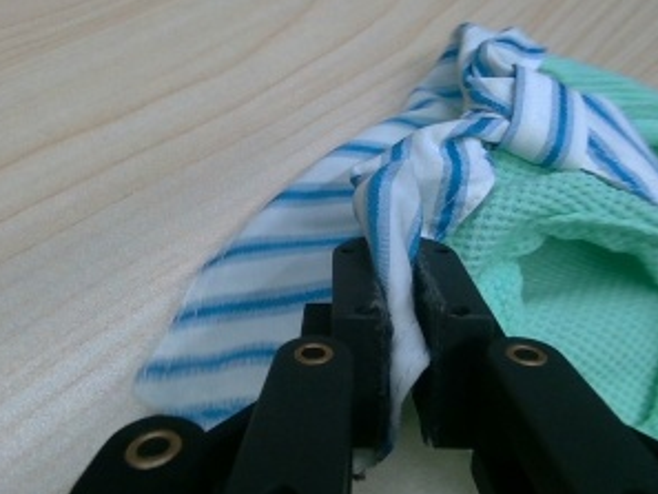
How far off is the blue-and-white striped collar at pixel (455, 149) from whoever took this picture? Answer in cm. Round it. The depth is 11 centimeters.
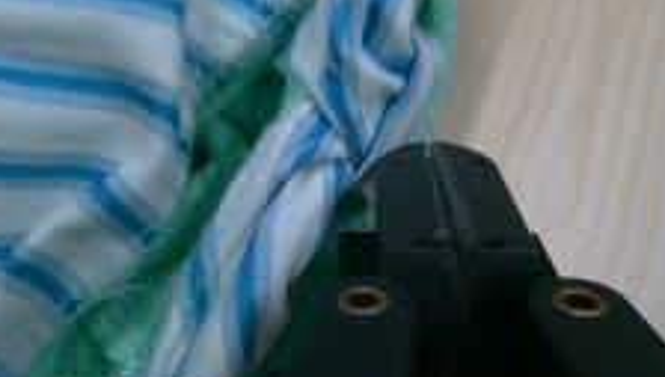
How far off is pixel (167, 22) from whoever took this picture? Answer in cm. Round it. The depth is 11 centimeters.
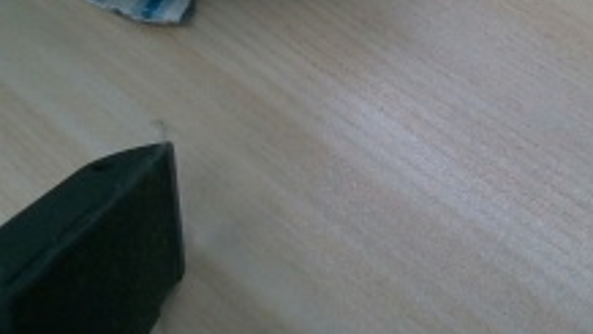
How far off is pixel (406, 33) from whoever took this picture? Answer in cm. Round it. The depth is 12 centimeters.
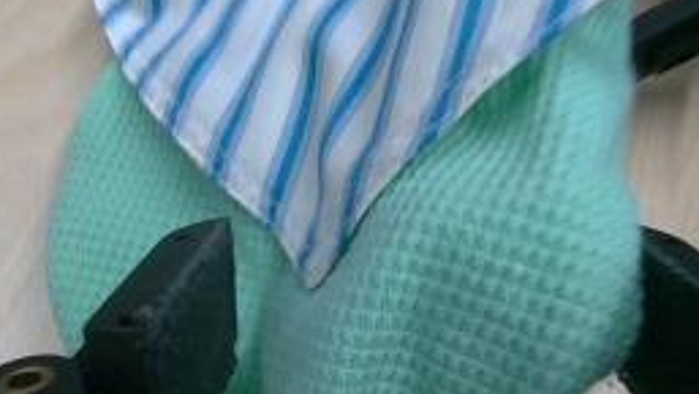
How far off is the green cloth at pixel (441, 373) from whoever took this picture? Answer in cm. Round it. The depth is 8 centimeters.
